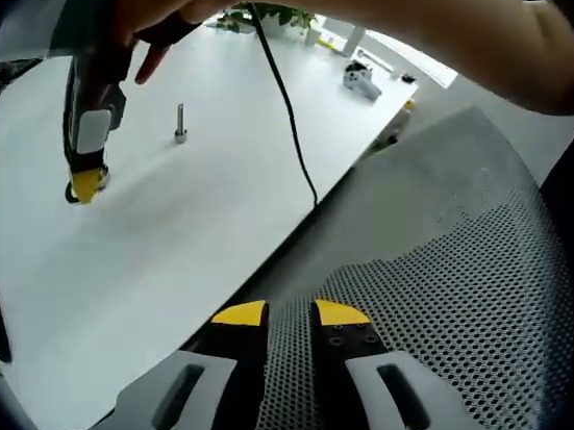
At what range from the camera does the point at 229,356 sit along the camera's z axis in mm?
67

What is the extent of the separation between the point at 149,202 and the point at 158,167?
0.184 ft

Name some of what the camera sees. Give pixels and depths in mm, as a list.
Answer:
- stud (180, 124): 264 mm

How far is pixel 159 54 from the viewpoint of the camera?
0.344 ft

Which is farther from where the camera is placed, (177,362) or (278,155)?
(278,155)

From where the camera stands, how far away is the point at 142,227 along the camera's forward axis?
208 mm

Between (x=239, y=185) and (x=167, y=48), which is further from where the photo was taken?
(x=239, y=185)

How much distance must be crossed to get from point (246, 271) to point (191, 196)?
0.366ft

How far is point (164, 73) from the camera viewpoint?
367 mm

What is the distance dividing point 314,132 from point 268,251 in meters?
0.258

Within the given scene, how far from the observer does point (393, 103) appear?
0.710 metres

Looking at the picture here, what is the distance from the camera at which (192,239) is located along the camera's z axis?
8.80 inches

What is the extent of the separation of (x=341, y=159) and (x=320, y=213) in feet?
0.420

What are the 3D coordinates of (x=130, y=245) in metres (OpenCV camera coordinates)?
(-0.168, 0.035, 0.194)

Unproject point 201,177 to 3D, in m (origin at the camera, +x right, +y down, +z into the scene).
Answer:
(-0.110, -0.048, 0.267)

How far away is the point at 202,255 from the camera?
21.9 centimetres

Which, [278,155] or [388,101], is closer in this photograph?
[278,155]

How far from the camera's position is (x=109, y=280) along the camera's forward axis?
0.545 ft
